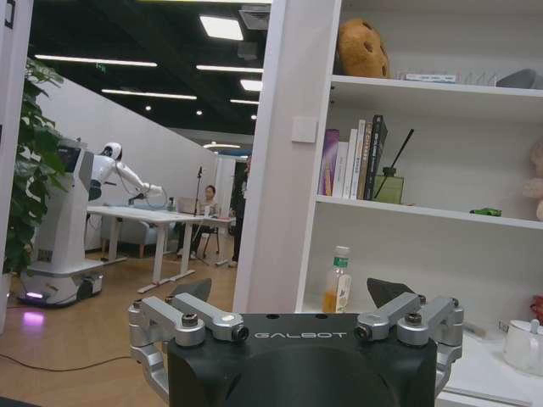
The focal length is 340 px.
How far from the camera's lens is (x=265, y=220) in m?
1.23

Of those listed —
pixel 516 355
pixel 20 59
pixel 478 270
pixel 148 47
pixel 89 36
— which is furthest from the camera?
pixel 89 36

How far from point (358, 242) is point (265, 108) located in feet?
1.91

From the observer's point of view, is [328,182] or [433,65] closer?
[328,182]

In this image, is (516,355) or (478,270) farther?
(478,270)

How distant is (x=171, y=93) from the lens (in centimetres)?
687.5

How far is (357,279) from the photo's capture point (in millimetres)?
1167

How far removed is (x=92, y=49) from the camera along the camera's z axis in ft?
21.81

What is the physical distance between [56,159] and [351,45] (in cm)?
212.1

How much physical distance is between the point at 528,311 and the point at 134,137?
531.1cm

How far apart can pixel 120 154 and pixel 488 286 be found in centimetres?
316.5

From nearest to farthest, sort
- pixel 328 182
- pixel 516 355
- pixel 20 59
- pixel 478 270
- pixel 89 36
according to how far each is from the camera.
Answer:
1. pixel 516 355
2. pixel 328 182
3. pixel 478 270
4. pixel 20 59
5. pixel 89 36

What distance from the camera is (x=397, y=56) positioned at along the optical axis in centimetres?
114.5

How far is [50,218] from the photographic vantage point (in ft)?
8.48

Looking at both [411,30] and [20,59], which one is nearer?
[411,30]

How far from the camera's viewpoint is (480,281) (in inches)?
43.53

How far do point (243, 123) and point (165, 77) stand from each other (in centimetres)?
196.6

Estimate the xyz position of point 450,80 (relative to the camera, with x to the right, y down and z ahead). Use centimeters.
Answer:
(52.8, -37.3, 97.4)

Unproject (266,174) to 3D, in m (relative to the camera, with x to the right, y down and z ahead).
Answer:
(-0.018, -0.121, 1.229)

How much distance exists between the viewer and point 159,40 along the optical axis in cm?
557.2

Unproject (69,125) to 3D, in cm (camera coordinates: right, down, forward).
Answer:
(-246.7, -98.9, 405.0)

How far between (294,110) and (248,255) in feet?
1.83

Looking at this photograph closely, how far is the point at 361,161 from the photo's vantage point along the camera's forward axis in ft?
3.24
